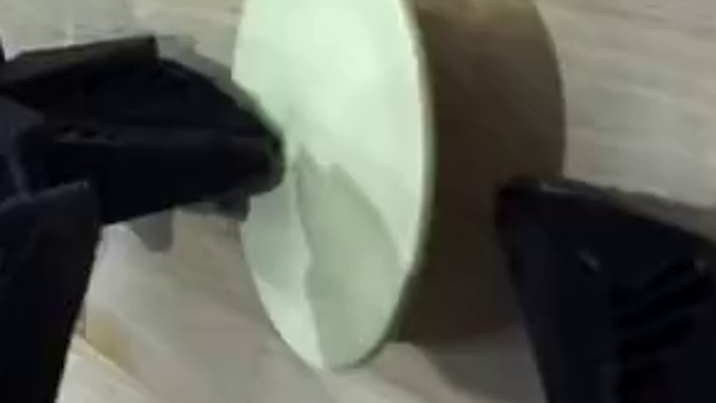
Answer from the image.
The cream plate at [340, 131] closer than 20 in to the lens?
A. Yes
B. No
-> A
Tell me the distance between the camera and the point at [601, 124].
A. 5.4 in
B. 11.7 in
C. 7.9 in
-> C
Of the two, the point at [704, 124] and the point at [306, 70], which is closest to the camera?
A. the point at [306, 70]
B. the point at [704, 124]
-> B
